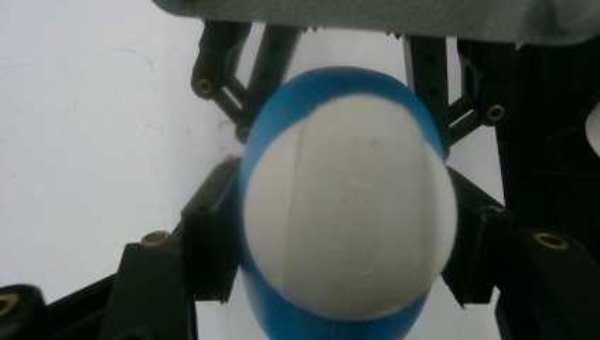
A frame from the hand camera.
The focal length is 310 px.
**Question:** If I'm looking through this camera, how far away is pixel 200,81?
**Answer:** 4.1 inches

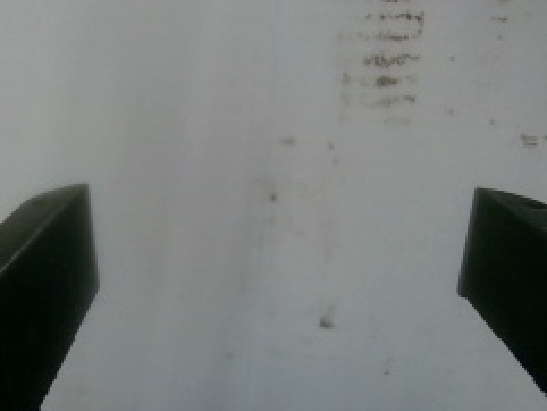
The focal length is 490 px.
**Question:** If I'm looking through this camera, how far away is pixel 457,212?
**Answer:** 10.7 inches

